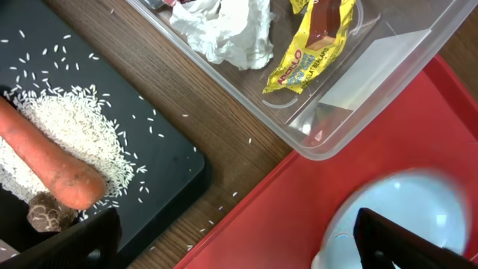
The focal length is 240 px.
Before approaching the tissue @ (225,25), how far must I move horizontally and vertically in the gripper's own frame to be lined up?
Shift 0.4 in to the left and 2.6 in up.

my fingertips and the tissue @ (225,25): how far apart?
The gap is 5.6 in.

